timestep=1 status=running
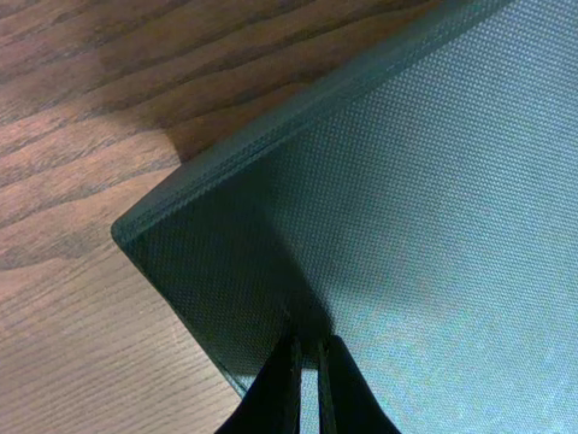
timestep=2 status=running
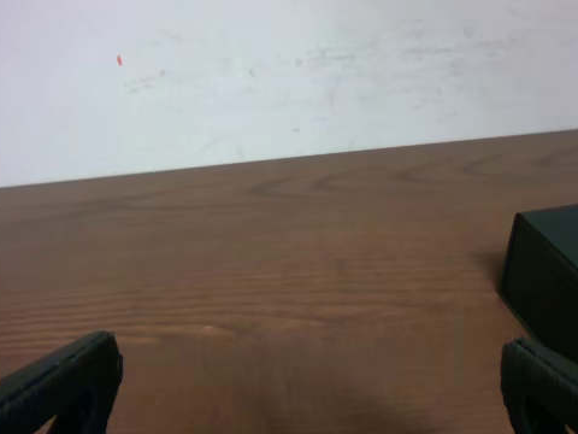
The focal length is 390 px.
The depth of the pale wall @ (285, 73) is 542 mm.
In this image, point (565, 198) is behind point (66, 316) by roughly 71 mm.
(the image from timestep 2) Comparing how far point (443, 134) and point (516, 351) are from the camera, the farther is point (443, 134).
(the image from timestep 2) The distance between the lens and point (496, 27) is 515 mm.
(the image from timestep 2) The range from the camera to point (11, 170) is 622 mm.
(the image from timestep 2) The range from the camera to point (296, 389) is 275 mm.
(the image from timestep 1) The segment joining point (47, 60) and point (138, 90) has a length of 33 mm.
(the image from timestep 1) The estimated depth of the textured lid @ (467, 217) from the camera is 87 mm.
